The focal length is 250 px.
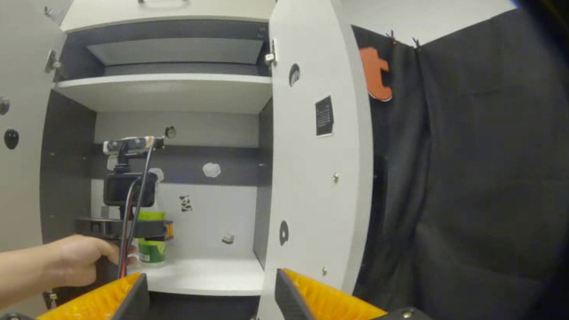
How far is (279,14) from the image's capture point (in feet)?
1.271

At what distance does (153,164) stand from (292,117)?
50.6 cm

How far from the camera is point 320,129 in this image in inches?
10.35

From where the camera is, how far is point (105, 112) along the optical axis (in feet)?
1.995

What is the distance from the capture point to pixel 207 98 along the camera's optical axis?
0.556m

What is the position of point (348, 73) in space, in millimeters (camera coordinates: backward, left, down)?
(-203, -61, -83)

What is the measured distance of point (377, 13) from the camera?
1.382m

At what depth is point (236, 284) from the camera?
45.7 cm

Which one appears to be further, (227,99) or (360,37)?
(360,37)

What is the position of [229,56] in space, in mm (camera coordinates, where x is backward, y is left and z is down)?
(-658, 140, -346)

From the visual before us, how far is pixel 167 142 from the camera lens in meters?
0.676

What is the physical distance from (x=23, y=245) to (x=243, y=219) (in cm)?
59.4

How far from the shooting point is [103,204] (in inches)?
23.41

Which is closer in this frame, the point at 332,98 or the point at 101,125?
the point at 332,98

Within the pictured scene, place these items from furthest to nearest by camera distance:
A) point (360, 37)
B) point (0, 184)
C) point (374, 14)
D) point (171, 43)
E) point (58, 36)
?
point (374, 14) > point (360, 37) > point (171, 43) > point (58, 36) > point (0, 184)

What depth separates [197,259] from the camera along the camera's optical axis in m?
0.592

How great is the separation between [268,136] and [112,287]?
0.507 m

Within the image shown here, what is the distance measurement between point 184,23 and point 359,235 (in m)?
0.552

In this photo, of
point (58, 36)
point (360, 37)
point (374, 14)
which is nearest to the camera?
point (58, 36)

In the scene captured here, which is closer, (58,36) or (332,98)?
(332,98)

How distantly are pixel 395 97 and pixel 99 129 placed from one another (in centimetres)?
114.1

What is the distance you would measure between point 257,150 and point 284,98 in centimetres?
37.2

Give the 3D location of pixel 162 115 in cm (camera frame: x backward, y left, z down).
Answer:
(-67.5, 35.9, -15.8)
